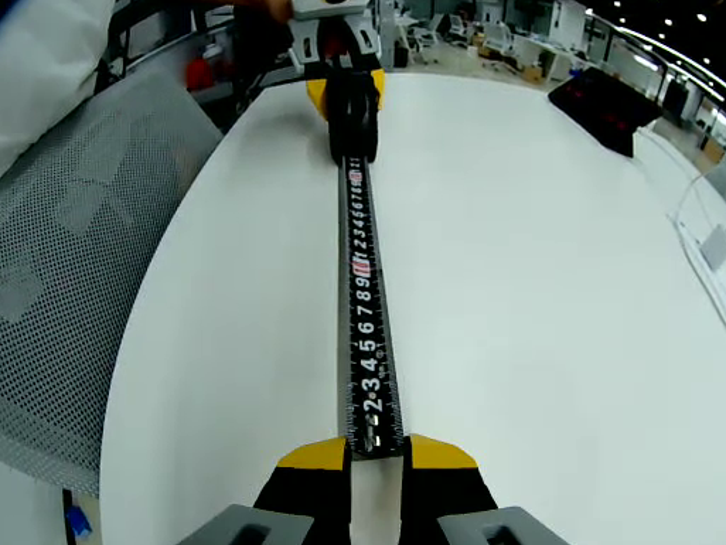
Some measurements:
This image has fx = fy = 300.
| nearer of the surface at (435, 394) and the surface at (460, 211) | the surface at (435, 394) |
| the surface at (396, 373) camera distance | 145 millimetres |
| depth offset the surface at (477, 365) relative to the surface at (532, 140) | -163 millimetres |
